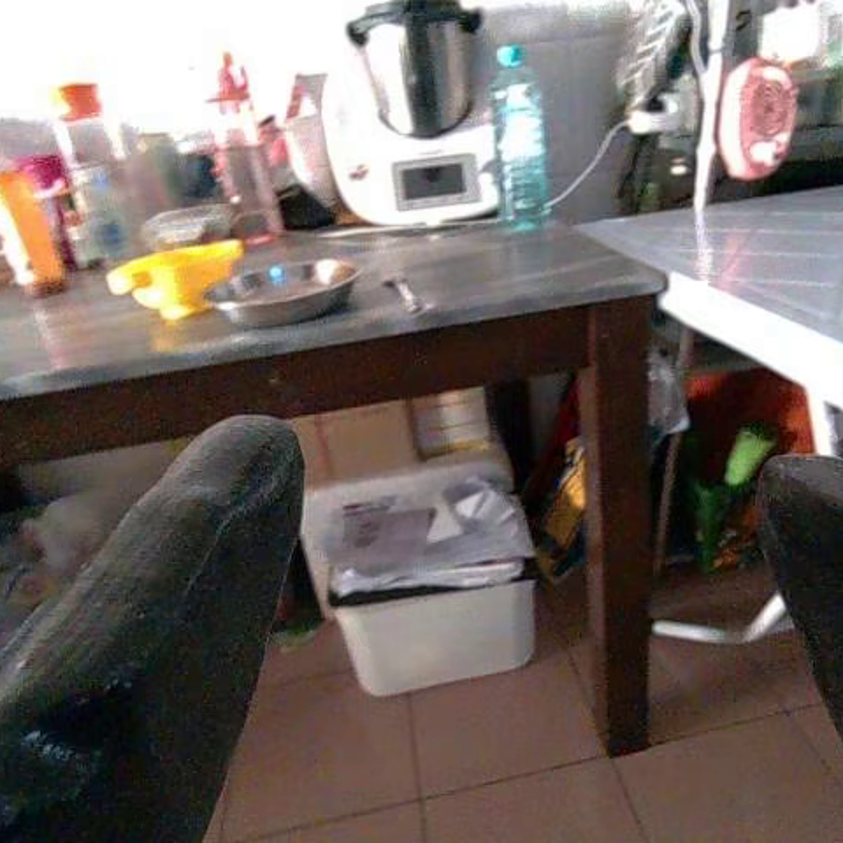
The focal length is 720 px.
How far back from the lens is the bottle at pixel (x=515, y=95)? Roughly is fine. Tell me briefly.
Answer: It's 89 centimetres away.
How far back from the lens is the white appliance at pixel (x=399, y=180)? Roughly is fine. Tell me briefly.
Answer: It's 101 centimetres away.
Estimate the bottle at pixel (x=515, y=95)'s real width, not how big it looks in the image. Roughly is fine. Tell me briefly.
Answer: It's about 6 centimetres across.
